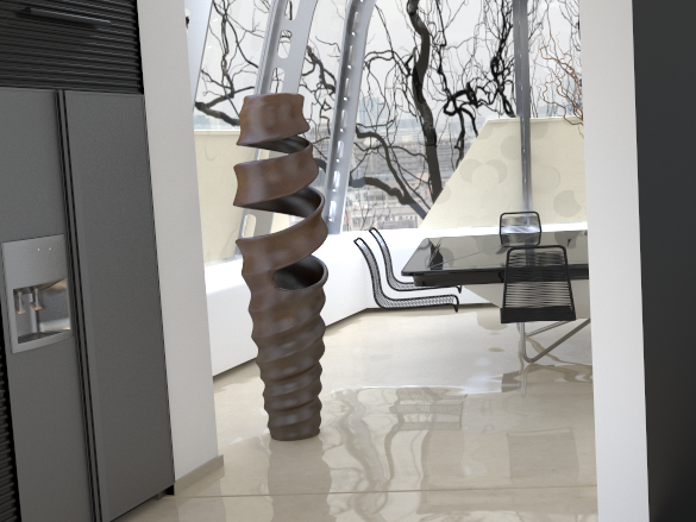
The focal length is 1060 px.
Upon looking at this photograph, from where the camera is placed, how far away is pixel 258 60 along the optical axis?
26.9ft

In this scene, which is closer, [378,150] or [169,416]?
[169,416]

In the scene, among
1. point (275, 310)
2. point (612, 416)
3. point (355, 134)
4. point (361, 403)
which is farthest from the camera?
point (355, 134)

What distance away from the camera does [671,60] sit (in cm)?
160

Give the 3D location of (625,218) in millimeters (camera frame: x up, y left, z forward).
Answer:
(125, -806, 3029)

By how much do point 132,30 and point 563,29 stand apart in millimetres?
5731

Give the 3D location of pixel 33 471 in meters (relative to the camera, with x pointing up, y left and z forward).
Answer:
(-0.77, 1.15, 3.95)

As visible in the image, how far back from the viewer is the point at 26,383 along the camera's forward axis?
12.9ft

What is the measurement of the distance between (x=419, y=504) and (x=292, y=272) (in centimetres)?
181

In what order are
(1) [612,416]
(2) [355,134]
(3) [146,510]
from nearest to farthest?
(1) [612,416], (3) [146,510], (2) [355,134]

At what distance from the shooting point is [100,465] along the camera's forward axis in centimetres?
430

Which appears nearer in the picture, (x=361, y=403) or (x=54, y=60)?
(x=54, y=60)

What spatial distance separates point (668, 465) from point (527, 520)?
2.62 meters

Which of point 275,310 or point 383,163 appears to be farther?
point 383,163

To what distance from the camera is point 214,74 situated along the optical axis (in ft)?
25.0

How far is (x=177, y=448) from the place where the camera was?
4891mm

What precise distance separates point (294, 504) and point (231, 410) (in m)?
1.88

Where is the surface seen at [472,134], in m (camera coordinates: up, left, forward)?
(1.19, -1.18, 9.91)

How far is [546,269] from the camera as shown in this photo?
19.9ft

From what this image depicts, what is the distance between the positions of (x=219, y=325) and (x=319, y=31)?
10.1 feet

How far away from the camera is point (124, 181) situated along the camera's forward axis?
14.8ft

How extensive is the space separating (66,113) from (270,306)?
5.58ft

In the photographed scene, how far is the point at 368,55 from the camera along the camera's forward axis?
9729 mm
